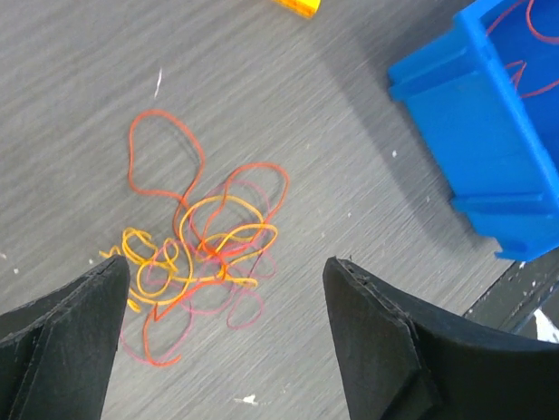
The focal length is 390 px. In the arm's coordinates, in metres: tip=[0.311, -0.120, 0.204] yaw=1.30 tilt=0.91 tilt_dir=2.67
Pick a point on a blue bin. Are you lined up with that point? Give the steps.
Blue bin: pixel (528, 152)
Where the gripper would land, going straight down: (175, 239)
Gap right in the image ≈ 0.264 m
Gap up in the image ≈ 0.071 m
Image right, in the arm's axes = (cos(yaw), sin(yaw)) = (cos(1.30), sin(1.30)) = (0.267, 0.964)
Image up, in the arm's axes = (-sin(yaw), cos(yaw)) = (-0.964, 0.267)
Move = gap right * image right + gap up * image up = 0.264 * (0.267, 0.964) + 0.071 * (-0.964, 0.267) = (0.002, 0.273) m
Goal = tip + move = (0.311, -0.120) + (0.002, 0.273) = (0.313, 0.153) m
Length of the move = sqrt(0.002^2 + 0.273^2) = 0.273 m
Lined up (within 0.02 m)? 0.273 >= 0.02, so no
